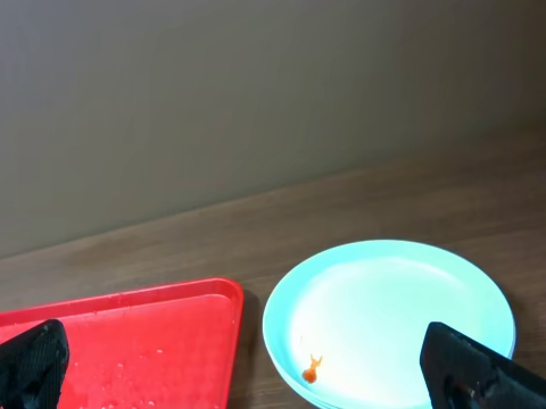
How far is point (506, 214) from me, looking through this camera (centimetres)? Just the number.

41.5

depth from camera for point (477, 124)
[centimetres] Just the number.

60.5

Which is further off, point (327, 257) or point (2, 17)?

point (2, 17)

Estimate the extra distance from the camera to point (278, 123) compared with point (147, 297). [centimetres] Just the number.

16.0

Camera-to-point (238, 164) range (centimetres)? Just the number.

61.4

